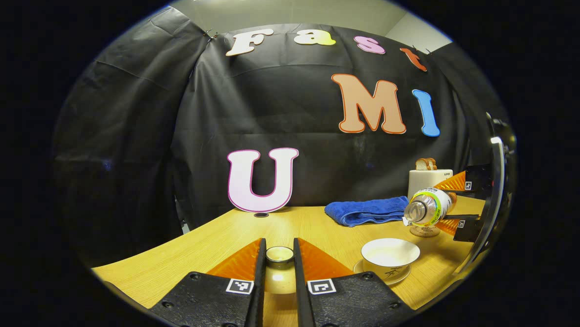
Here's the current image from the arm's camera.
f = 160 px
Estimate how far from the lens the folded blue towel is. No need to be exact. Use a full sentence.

The image puts the folded blue towel at a depth of 43 centimeters.

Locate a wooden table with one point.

column 203, row 246

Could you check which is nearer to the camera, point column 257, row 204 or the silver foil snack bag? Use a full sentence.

I can't answer that: there isn't a silver foil snack bag in the photo.

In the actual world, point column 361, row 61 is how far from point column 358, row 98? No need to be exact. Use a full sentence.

As the crow flies, point column 361, row 61 to point column 358, row 98 is 28 centimeters.

